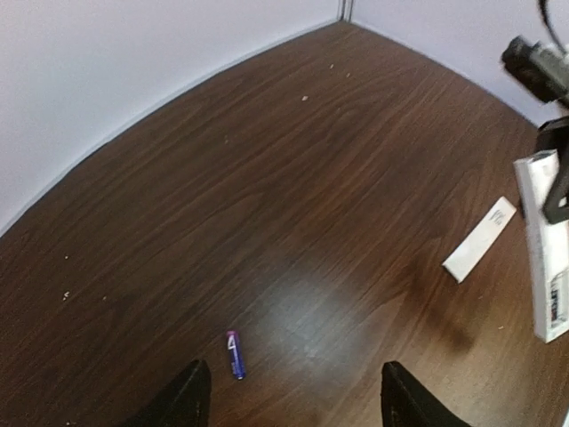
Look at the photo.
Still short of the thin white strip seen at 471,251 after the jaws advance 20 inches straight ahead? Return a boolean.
False
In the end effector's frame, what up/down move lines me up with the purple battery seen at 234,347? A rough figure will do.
You'd move 4 inches down.
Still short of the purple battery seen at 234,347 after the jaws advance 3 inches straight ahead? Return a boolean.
True
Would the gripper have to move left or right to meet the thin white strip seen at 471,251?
Hmm, right.
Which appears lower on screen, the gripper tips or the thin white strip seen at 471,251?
The gripper tips are lower in the frame.
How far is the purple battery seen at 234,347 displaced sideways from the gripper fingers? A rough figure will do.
Something like 2 inches to the left.
